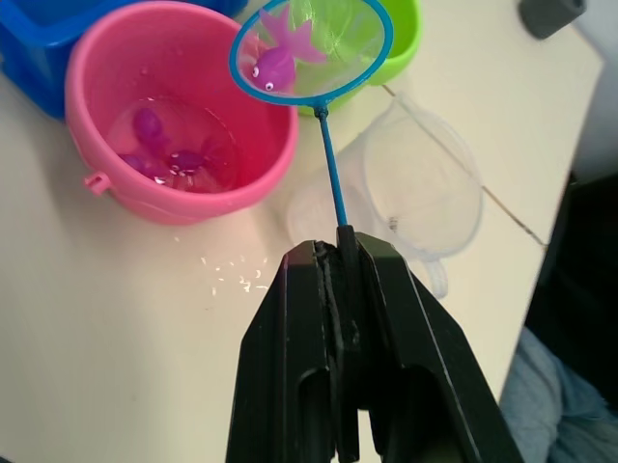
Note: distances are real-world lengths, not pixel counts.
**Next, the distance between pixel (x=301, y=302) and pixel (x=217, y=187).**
About 188mm.

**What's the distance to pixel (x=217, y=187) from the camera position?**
About 240mm.

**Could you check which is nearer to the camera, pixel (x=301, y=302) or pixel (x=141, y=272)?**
Pixel (x=301, y=302).

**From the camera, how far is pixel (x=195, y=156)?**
About 238mm.

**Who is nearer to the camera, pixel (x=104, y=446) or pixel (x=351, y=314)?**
Pixel (x=351, y=314).

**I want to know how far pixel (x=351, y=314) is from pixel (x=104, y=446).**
About 193mm.

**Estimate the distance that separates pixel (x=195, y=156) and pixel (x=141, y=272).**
About 78mm.

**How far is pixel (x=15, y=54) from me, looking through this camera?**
About 181mm.

